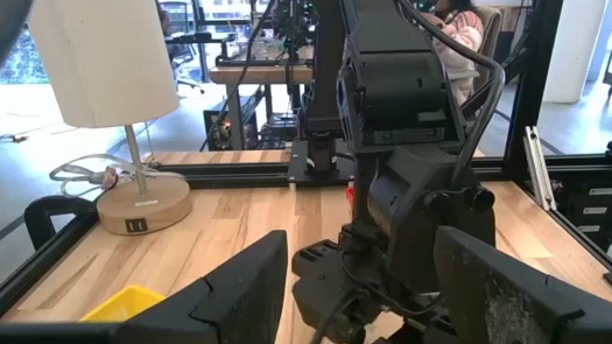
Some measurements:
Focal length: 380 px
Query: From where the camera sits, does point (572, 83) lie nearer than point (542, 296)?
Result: no
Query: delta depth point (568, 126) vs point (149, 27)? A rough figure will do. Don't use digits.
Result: one hundred seven inches
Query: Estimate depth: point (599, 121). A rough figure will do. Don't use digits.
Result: one hundred thirty-one inches
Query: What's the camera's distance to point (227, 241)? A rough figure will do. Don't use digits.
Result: twenty-two inches
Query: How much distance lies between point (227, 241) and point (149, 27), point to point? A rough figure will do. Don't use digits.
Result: twelve inches
